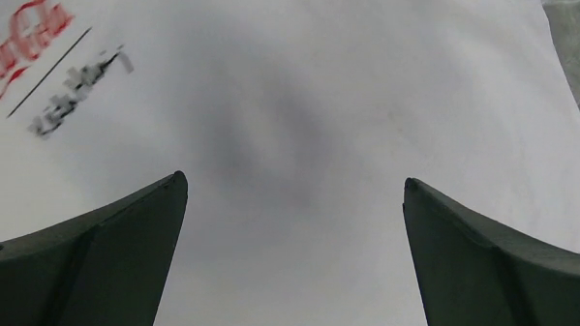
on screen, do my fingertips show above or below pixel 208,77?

Below

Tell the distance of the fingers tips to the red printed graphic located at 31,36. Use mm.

155 millimeters

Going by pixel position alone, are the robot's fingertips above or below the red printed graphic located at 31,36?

Below

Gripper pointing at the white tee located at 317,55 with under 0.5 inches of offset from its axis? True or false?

False

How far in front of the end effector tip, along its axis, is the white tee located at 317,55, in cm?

11.2 centimeters

